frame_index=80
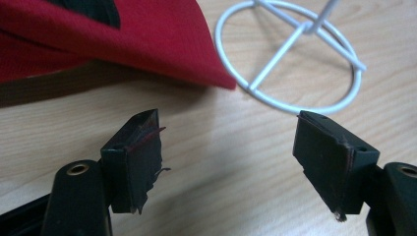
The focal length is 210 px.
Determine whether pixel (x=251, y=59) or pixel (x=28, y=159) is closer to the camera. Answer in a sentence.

Between pixel (x=251, y=59) and pixel (x=28, y=159), the lens is nearest to pixel (x=28, y=159).

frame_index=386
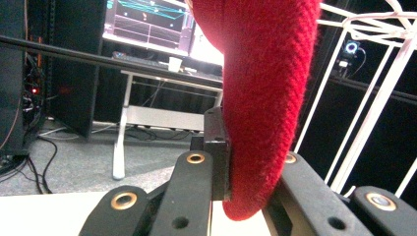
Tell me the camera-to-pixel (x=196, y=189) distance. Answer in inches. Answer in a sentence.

Along the camera's viewing axis, pixel (x=196, y=189) is 2.3 in out.

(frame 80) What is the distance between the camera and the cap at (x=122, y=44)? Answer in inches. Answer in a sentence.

Relative to the camera, the cap at (x=122, y=44) sits at a depth of 4.0 in.

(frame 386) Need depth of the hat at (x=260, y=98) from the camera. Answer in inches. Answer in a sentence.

The hat at (x=260, y=98) has a depth from the camera of 2.4 in.

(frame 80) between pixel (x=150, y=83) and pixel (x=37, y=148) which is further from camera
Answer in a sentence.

Between pixel (x=150, y=83) and pixel (x=37, y=148), the greater distance from the camera belongs to pixel (x=150, y=83).

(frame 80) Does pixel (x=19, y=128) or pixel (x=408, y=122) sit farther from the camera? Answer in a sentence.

Comparing how far pixel (x=19, y=128) and pixel (x=408, y=122) are from the camera, the farther is pixel (x=408, y=122).

